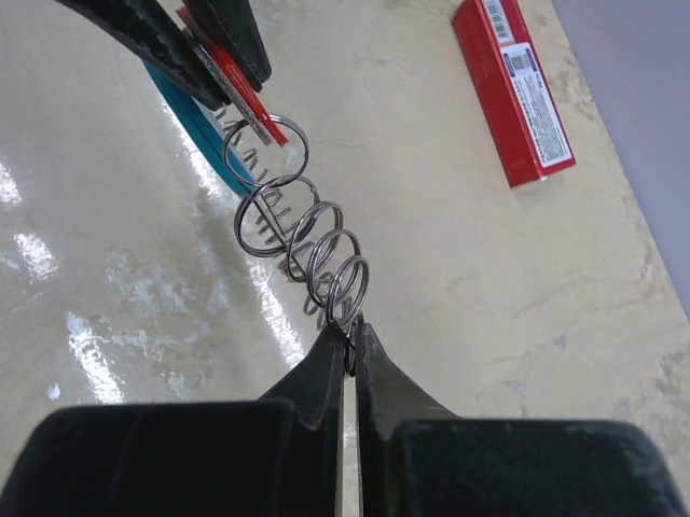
### How far does the spot at x=497, y=77 lie from the point of view of this shot? Reply in plain English.
Roughly 40.2 centimeters.

### How far does the spot at x=440, y=115 lie from the point of view of this shot? Reply in plain English.
Roughly 41.7 centimeters.

### How far does the spot at x=115, y=320 lie from the point of view of this shot? Reply in plain English.
Roughly 31.8 centimeters.

### How far does the spot at x=10, y=184 lie from the point of view of this shot? Reply in plain English.
Roughly 30.4 centimeters.

### How far does the spot at x=159, y=358 lie from the point of view of this shot? Reply in plain English.
Roughly 32.4 centimeters.

### How far does the spot at x=670, y=231 lie from the point of view of this shot? Reply in plain English.
Roughly 47.6 centimeters.

